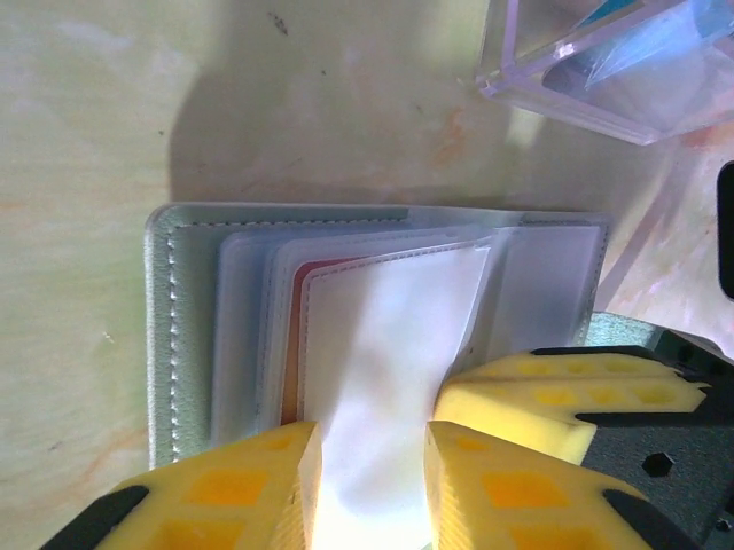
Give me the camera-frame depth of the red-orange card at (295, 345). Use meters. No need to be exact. 0.09
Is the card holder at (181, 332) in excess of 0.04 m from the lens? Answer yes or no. Yes
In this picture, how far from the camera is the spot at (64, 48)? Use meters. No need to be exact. 0.06
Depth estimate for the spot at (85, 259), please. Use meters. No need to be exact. 0.07
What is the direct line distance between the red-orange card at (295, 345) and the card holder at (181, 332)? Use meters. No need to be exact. 0.02
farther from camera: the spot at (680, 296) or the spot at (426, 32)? spot at (680, 296)
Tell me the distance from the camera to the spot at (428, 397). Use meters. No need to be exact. 0.12
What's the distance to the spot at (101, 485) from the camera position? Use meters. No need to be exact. 0.08
